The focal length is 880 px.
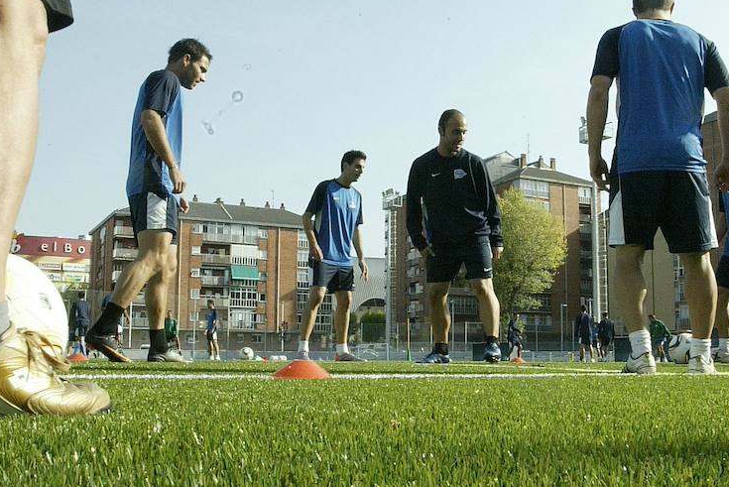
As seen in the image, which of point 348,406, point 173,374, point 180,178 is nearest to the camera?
point 348,406

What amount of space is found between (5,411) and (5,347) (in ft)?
0.56

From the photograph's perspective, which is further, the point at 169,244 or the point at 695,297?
the point at 169,244

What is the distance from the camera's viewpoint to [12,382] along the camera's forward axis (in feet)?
7.79

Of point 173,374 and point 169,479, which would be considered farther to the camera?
point 173,374

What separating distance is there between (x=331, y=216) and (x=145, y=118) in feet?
15.0

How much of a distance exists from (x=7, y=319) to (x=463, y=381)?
3121 mm

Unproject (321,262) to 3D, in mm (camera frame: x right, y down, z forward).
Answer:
(-596, 270, 12377)

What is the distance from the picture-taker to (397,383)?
487 cm

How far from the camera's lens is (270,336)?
74.5 m

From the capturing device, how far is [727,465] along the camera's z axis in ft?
5.47

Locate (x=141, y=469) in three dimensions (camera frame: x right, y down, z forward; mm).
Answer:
(-406, 412, 1598)

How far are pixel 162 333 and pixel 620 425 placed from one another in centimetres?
740

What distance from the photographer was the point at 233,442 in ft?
6.57

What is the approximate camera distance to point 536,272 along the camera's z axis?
79.7 meters

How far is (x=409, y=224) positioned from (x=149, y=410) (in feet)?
28.6

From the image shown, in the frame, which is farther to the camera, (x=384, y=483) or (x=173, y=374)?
(x=173, y=374)

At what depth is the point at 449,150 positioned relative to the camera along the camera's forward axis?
10.7 metres

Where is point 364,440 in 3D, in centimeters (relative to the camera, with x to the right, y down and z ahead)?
(0, 46, 204)

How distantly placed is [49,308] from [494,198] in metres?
7.10

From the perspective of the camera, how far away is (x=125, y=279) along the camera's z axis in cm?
849

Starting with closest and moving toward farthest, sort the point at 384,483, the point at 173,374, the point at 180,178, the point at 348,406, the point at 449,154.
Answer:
the point at 384,483 → the point at 348,406 → the point at 173,374 → the point at 180,178 → the point at 449,154

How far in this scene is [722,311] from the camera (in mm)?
11688
